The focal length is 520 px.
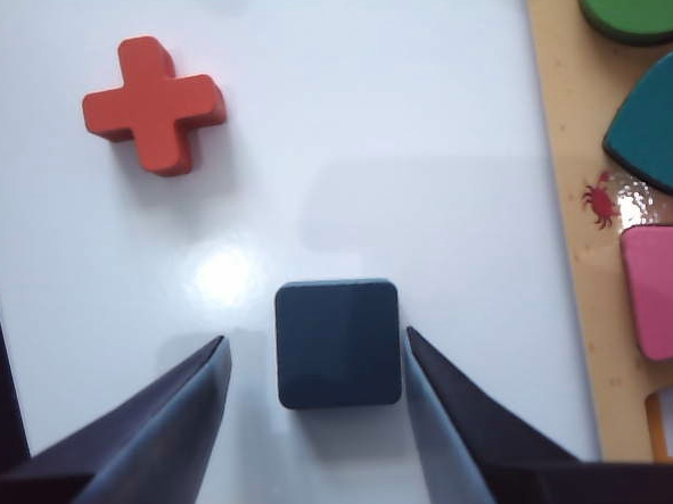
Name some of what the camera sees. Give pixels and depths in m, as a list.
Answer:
- cube (337, 343): 0.145 m

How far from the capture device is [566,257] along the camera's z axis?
0.152m

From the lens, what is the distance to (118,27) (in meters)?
0.159

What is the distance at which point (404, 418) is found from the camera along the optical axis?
0.157 meters

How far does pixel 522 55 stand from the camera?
0.152 meters

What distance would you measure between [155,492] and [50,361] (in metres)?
0.095

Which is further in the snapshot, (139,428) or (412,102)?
(412,102)

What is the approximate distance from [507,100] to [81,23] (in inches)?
5.13

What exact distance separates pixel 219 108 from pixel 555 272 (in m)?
0.109

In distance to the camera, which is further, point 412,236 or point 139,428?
point 412,236

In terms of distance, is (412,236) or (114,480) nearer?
(114,480)

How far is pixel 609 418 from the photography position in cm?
14.6

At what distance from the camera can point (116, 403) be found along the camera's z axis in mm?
161

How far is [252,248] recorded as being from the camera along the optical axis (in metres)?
0.159

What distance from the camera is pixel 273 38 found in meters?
0.157

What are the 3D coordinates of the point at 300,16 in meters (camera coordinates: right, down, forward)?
(-0.011, -0.071, 0.156)

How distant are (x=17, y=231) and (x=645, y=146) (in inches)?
7.10

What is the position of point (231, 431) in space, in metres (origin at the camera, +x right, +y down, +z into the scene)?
(-0.032, 0.055, 0.160)
